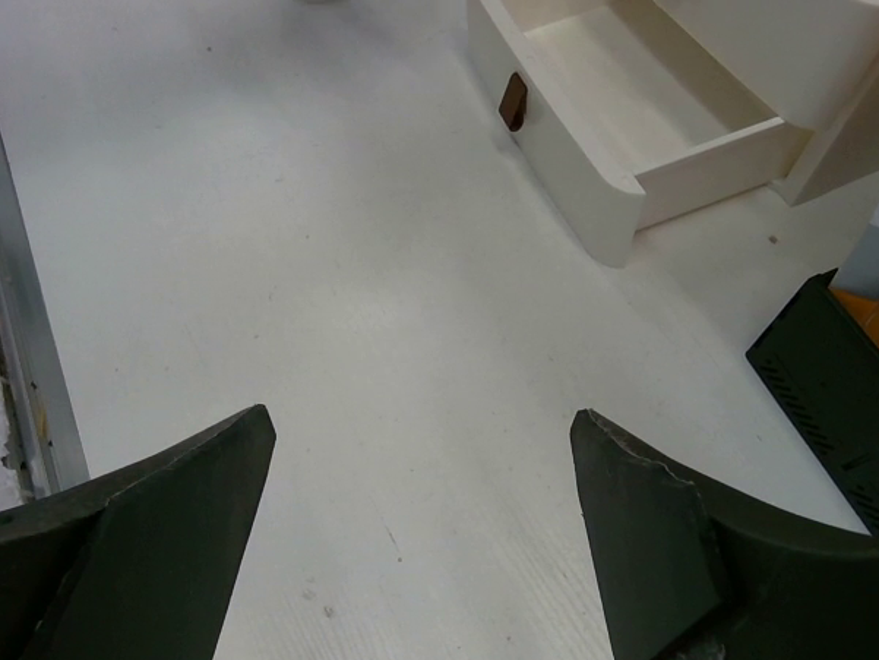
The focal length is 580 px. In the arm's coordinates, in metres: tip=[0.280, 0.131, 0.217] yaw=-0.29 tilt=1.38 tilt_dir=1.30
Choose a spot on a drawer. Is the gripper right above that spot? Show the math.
Drawer: pixel (620, 88)
Spot straight below the gripper: (460, 553)
Offset right in the picture: about 0.137 m
Offset up in the picture: about 0.366 m
Picture right, in the arm's axes = (cos(yaw), sin(yaw)) = (cos(-0.29), sin(-0.29)) = (0.958, -0.286)
Picture up, in the arm's axes = (-sin(yaw), cos(yaw)) = (0.286, 0.958)
Move = offset right * picture right + offset up * picture up = 0.137 * (0.958, -0.286) + 0.366 * (0.286, 0.958) = (0.236, 0.311) m
New position = tip + move = (0.280, 0.131) + (0.236, 0.311) = (0.516, 0.442) m
Length of the move = sqrt(0.236^2 + 0.311^2) = 0.390 m
Lined up (within 0.02 m)? 0.390 >= 0.02, so no
